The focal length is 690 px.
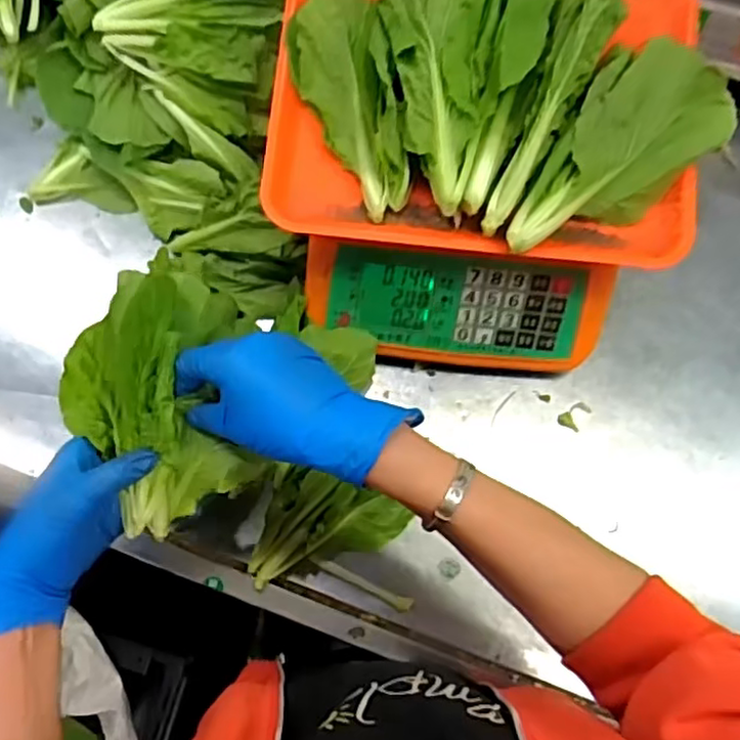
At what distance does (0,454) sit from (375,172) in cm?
37.7

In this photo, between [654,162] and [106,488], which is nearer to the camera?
[106,488]

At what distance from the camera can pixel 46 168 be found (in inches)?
24.77

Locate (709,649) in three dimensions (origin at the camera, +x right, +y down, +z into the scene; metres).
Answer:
(0.158, 0.131, 0.317)

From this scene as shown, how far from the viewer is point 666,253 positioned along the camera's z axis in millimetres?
495

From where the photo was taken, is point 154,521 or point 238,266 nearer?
point 154,521

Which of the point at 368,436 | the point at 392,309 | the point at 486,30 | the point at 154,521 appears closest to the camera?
the point at 368,436

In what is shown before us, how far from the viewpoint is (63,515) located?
1.309 ft

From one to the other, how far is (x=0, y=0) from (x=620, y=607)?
673 mm

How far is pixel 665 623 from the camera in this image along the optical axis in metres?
0.348

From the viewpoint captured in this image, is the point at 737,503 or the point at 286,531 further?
the point at 737,503

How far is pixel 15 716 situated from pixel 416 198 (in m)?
0.423

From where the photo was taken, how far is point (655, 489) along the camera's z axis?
1.907ft

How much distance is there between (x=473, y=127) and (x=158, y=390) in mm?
267

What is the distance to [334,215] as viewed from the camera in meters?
0.501

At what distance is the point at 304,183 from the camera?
0.502 metres

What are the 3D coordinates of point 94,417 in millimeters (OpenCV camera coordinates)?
(-178, 31, 435)

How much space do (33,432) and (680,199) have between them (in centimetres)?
53.4

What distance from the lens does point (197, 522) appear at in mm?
549

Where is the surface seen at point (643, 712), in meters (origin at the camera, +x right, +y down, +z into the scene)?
(0.129, 0.163, 0.318)

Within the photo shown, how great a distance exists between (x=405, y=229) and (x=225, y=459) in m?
0.205

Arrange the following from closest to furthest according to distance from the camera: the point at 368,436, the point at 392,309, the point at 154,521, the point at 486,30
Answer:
1. the point at 368,436
2. the point at 154,521
3. the point at 486,30
4. the point at 392,309

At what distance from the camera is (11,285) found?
2.006ft
